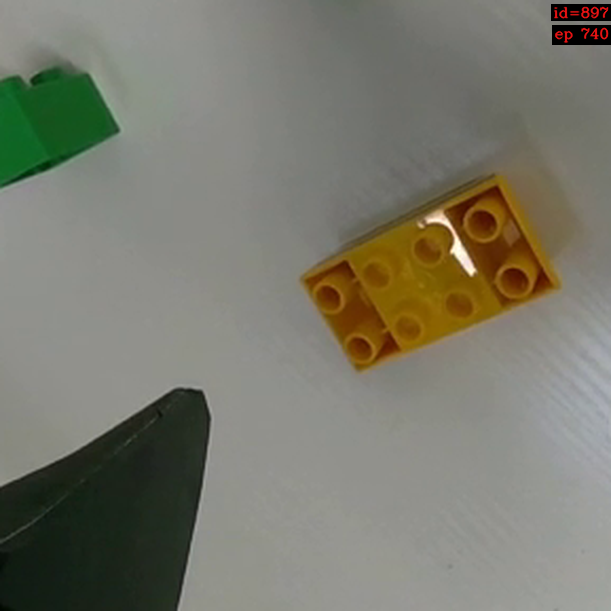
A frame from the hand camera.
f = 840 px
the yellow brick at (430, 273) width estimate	0.033 m
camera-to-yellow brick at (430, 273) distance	0.211 m
